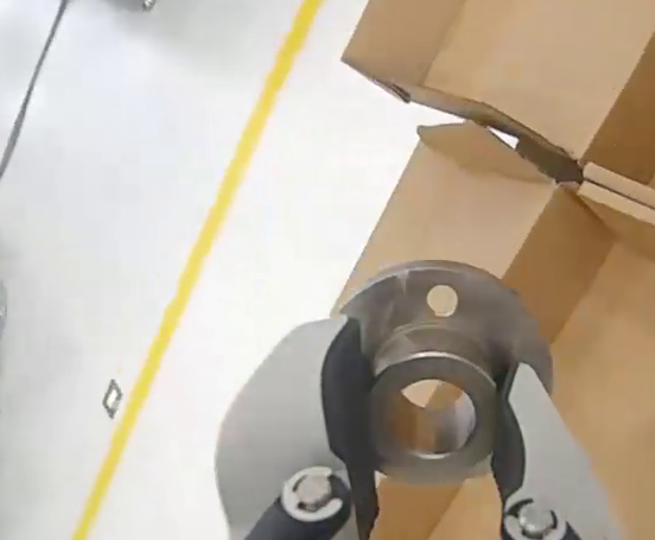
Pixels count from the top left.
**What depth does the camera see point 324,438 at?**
approximately 0.09 m

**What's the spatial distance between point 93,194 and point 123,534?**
approximately 1.58 m

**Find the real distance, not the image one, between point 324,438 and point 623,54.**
approximately 0.30 m

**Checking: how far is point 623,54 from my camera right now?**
approximately 0.31 m

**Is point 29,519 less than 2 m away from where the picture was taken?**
no

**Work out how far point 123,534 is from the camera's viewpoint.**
approximately 2.13 m

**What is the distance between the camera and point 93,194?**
approximately 2.93 m

